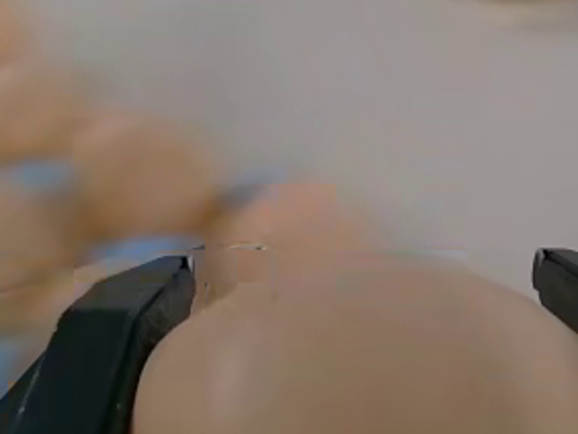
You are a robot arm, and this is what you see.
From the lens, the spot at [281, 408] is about 6.3 cm away.
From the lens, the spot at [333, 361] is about 6.5 cm away.
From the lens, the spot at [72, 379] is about 6.8 cm away.
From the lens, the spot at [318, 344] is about 6.6 cm away.
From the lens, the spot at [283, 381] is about 6.4 cm away.
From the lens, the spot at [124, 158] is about 21.9 cm away.
